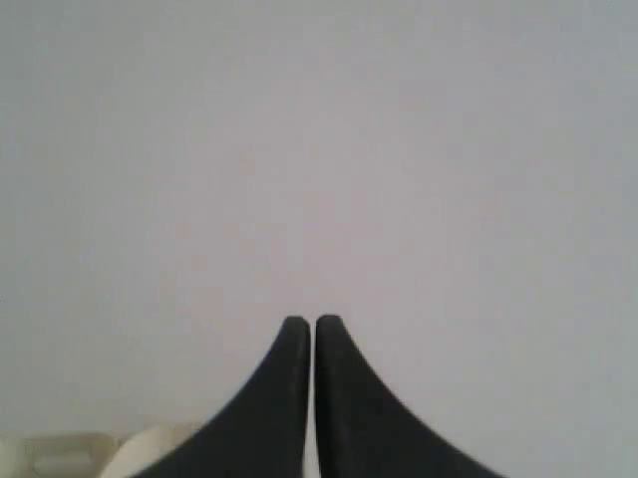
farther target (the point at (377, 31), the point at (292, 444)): point at (377, 31)
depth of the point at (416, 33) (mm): 541
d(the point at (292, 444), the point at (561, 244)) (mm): 588
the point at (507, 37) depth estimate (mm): 545
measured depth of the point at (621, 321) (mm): 594
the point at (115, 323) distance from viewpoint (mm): 587
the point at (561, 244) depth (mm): 579
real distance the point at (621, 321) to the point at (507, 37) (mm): 361
